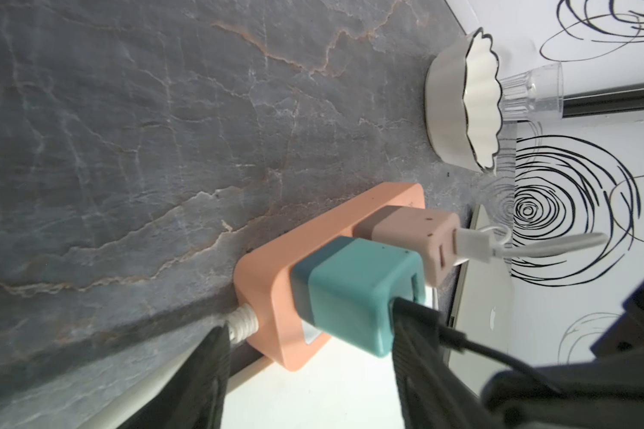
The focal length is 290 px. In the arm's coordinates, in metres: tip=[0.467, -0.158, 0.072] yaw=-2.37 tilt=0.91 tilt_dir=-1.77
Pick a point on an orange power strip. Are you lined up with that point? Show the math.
Orange power strip: pixel (271, 266)
Going straight down, the gripper lands at: (215, 286)
Error right in the image ≈ 0.014 m
Error up in the image ≈ 0.012 m
Image right, in the arm's axes = (cos(yaw), sin(yaw)) = (cos(-2.37), sin(-2.37)) = (-0.717, -0.697)
Image up, in the arm's axes = (-sin(yaw), cos(yaw)) = (0.697, -0.717)
Move = error right × image right + error up × image up = 0.014 × (-0.717, -0.697) + 0.012 × (0.697, -0.717) = (-0.002, -0.018) m
Goal = tip + move = (0.467, -0.158) + (-0.002, -0.018) = (0.465, -0.176) m
Length of the move = √((-0.002)² + (-0.018)²) = 0.018 m
Lined up (within 0.02 m)? 0.018 < 0.02, so yes
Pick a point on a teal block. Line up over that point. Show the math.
Teal block: pixel (352, 297)
Going straight down, the gripper lands at: (215, 286)
Error right in the image ≈ 0.018 m
Error up in the image ≈ 0.009 m (as if seen from straight overhead; perspective puts the point's pixel below the landing spot)
Image right, in the arm's axes = (cos(yaw), sin(yaw)) = (cos(-2.37), sin(-2.37)) = (-0.717, -0.697)
Image up, in the arm's axes = (-sin(yaw), cos(yaw)) = (0.697, -0.717)
Move = error right × image right + error up × image up = 0.018 × (-0.717, -0.697) + 0.009 × (0.697, -0.717) = (-0.007, -0.019) m
Goal = tip + move = (0.467, -0.158) + (-0.007, -0.019) = (0.460, -0.177) m
Length of the move = √((-0.007)² + (-0.019)²) = 0.02025 m
Lined up to begin with (within 0.02 m)? 0.02025 ≥ 0.02, so no
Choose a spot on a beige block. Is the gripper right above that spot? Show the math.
Beige block: pixel (404, 234)
Going straight down, the gripper lands at: (215, 286)
Error right in the image ≈ 0.068 m
Error up in the image ≈ 0.021 m
Image right, in the arm's axes = (cos(yaw), sin(yaw)) = (cos(-2.37), sin(-2.37)) = (-0.717, -0.697)
Image up, in the arm's axes = (-sin(yaw), cos(yaw)) = (0.697, -0.717)
Move = error right × image right + error up × image up = 0.068 × (-0.717, -0.697) + 0.021 × (0.697, -0.717) = (-0.034, -0.062) m
Goal = tip + move = (0.467, -0.158) + (-0.034, -0.062) = (0.433, -0.220) m
Length of the move = √((-0.034)² + (-0.062)²) = 0.071 m
Lined up (within 0.02 m)? 0.071 ≥ 0.02, so no
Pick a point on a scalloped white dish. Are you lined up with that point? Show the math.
Scalloped white dish: pixel (463, 106)
Going straight down, the gripper lands at: (215, 286)
Error right in the image ≈ 0.218 m
Error up in the image ≈ 0.108 m
Image right, in the arm's axes = (cos(yaw), sin(yaw)) = (cos(-2.37), sin(-2.37)) = (-0.717, -0.697)
Image up, in the arm's axes = (-sin(yaw), cos(yaw)) = (0.697, -0.717)
Move = error right × image right + error up × image up = 0.218 × (-0.717, -0.697) + 0.108 × (0.697, -0.717) = (-0.081, -0.229) m
Goal = tip + move = (0.467, -0.158) + (-0.081, -0.229) = (0.386, -0.387) m
Length of the move = √((-0.081)² + (-0.229)²) = 0.243 m
Lined up (within 0.02 m)? 0.243 ≥ 0.02, so no
